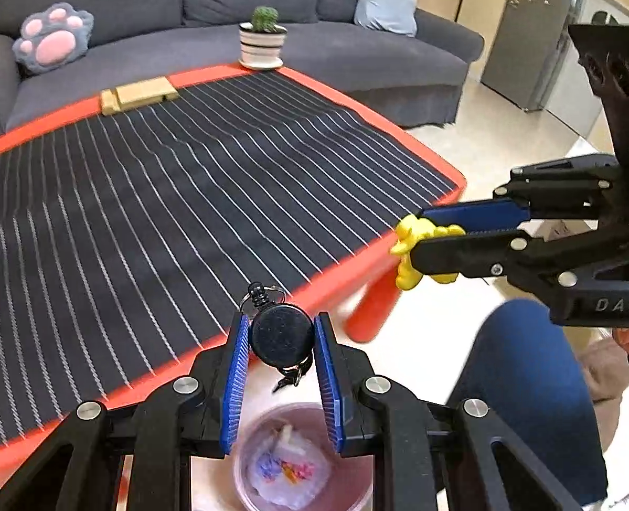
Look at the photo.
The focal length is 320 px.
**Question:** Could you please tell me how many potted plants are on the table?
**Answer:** There is one potted plant on the table.

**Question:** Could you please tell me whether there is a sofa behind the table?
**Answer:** Yes, there is a grey sofa behind the table.

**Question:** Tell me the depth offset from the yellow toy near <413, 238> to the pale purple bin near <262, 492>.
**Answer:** 337 mm

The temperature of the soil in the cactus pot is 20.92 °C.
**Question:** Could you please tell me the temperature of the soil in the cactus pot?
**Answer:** 20.92 °C

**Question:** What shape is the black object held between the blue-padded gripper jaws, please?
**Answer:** The black object is round, like a disc.

